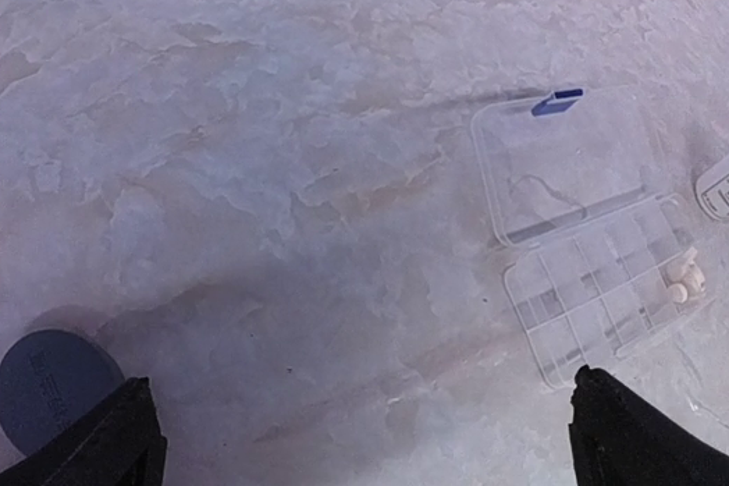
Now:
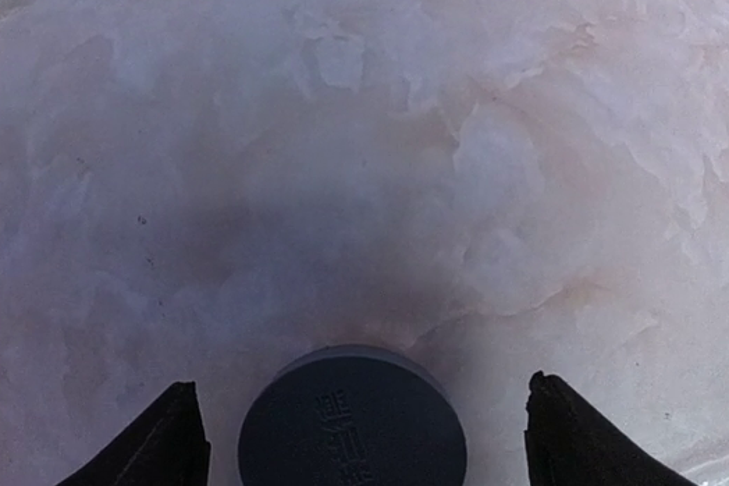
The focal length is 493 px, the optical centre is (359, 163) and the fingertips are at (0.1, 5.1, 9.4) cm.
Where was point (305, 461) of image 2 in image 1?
[28, 399]
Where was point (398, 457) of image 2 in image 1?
[78, 390]
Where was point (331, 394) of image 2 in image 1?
[38, 355]
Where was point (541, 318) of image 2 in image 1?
[172, 310]
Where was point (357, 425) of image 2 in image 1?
[54, 374]
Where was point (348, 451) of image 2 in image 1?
[50, 390]
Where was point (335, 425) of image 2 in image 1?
[42, 374]
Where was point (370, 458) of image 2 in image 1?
[62, 393]
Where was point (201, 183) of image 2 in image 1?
out of view
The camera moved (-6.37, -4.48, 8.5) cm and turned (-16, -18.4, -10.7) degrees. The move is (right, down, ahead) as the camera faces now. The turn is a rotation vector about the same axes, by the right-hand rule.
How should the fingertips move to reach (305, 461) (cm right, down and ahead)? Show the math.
In image 1: (28, 399)
Lens distortion: large, but it has little effect on this depth
With the camera's turn undone = (28, 399) rotated by (16, 18.4, 10.7) degrees = (218, 187)
Disparity in y = 187 - 461 = -274 px
Pixels from centre = 187 - 163 = 24 px
Depth = (focal length * move down - pixels from centre * move ahead) / disparity = (493 * (-4.48) - 24 * 8.5) / (-274) = (-2208.64 - 204) / (-274) = -2412.64 / (-274) = 8.8 cm
Right of the camera ~ -1.1 cm
Down from the camera ~ 6.1 cm
From the fingertips = (right, down, depth) - fingertips = (-1.1, 6.1, 8.8) - (0.1, 5.1, 9.4) = (-1.2, 1.0, -0.6) cm
Between the fingers? yes
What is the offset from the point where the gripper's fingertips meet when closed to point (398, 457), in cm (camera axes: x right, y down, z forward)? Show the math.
In image 1: (78, 390)
Lens distortion: large, but it has little effect on this depth
With the camera's turn undone = (78, 390) rotated by (16, 18.4, 10.7) degrees = (254, 190)
Disparity in y = 190 - 457 = -267 px
Pixels from centre = 190 - 163 = 27 px
Depth = (focal length * move down - pixels from centre * move ahead) / disparity = (493 * (-4.48) - 27 * 8.5) / (-267) = (-2208.64 - 229.5) / (-267) = -2438.14 / (-267) = 9.1 cm
Right of the camera ~ 0.8 cm
Down from the camera ~ 6.2 cm
From the fingertips = (right, down, depth) - fingertips = (0.8, 6.2, 9.1) - (0.1, 5.1, 9.4) = (0.7, 1.1, -0.3) cm
Between the fingers? yes
